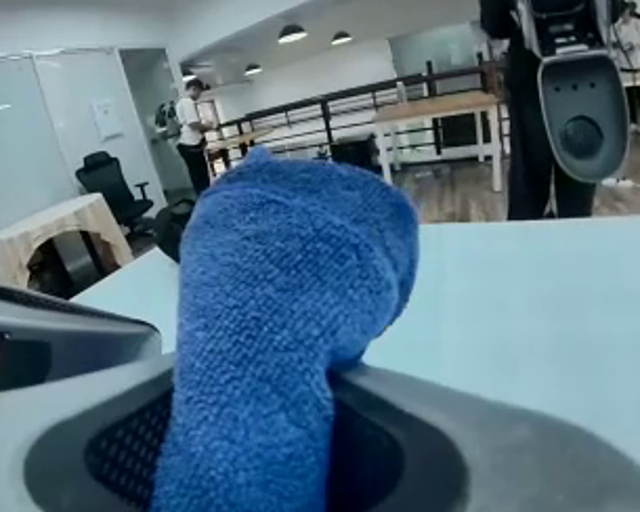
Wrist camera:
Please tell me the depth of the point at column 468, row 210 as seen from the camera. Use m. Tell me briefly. The point at column 468, row 210 is at a depth of 2.187m.
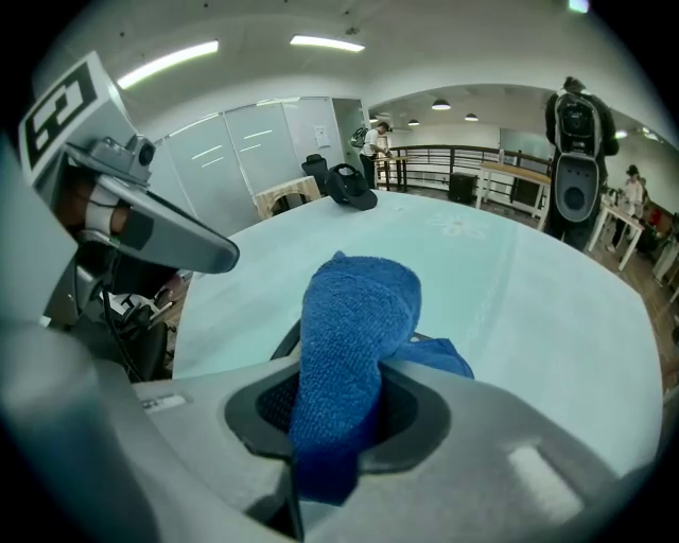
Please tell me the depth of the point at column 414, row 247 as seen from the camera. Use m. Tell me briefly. The point at column 414, row 247 is at a depth of 0.275m.
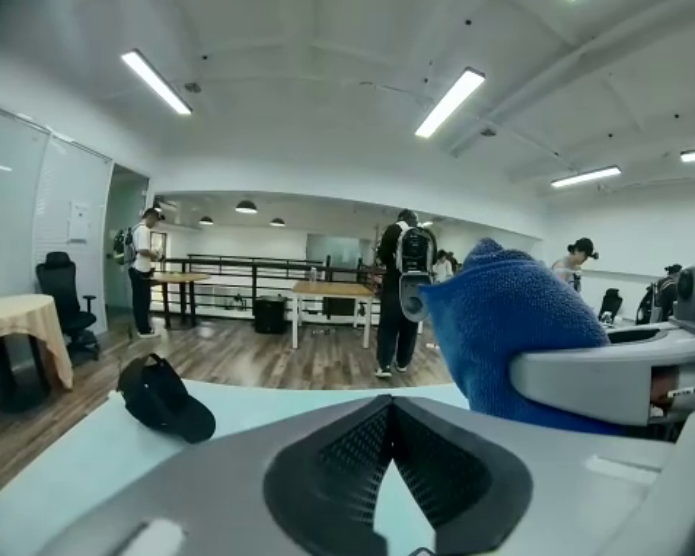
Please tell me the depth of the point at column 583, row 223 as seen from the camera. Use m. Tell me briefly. The point at column 583, row 223 is at a depth of 2.885m.
